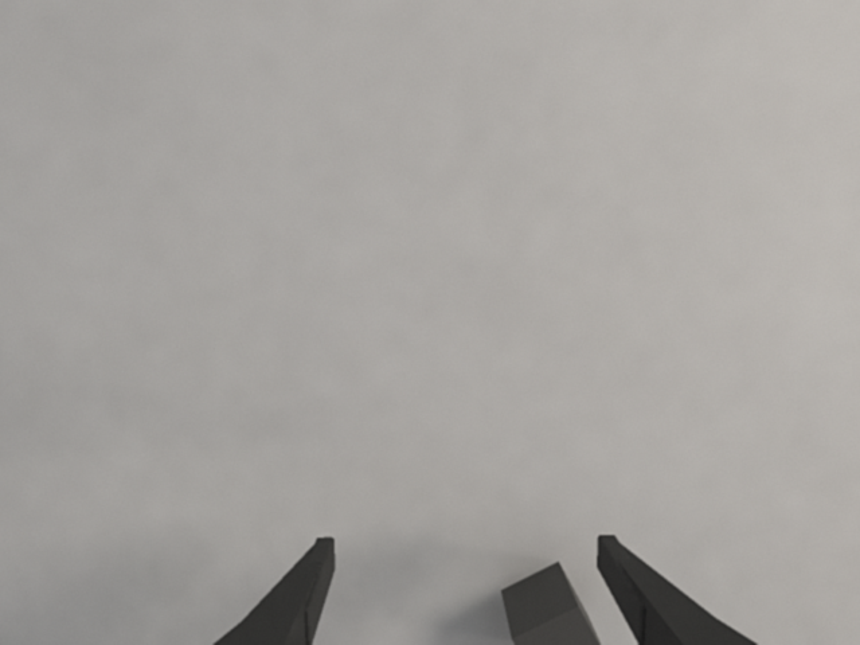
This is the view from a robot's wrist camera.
Q1. what correction lines the end effector up with the cube? horizontal and vertical
Answer in cm. Answer in JSON. Positive means right and down.
A1. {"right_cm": 3.1, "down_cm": 3.7}

Q2. whats the distance to the spot at pixel 108,539 from the gripper fingers
Answer in cm. Answer in JSON.
A2. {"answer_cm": 14.9}

Q3. Work out how much the end effector should move sideways and vertically to point at the spot at pixel 161,307. Answer in cm. Answer in JSON. Use signs: + is right and down.
A3. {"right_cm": -11.3, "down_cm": -7.1}

Q4. Teleop check — nudging the hand 2 cm forward, would it still be short of the spot at pixel 512,198? Answer in JSON.
A4. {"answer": true}

Q5. Ignoring left-right and up-down, how far ahead of the fingers along the tool axis is the cube, in cm? Answer in JSON.
A5. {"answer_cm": 2.2}

Q6. What side-to-side motion aligns the claw with the spot at pixel 512,198, in cm? Answer in JSON. Positive means right.
A6. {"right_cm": 2.0}

Q7. How far forward, along the gripper's axis, is the spot at pixel 161,307 from the tips of the jaws, in cm? Answer in JSON.
A7. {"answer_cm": 4.6}

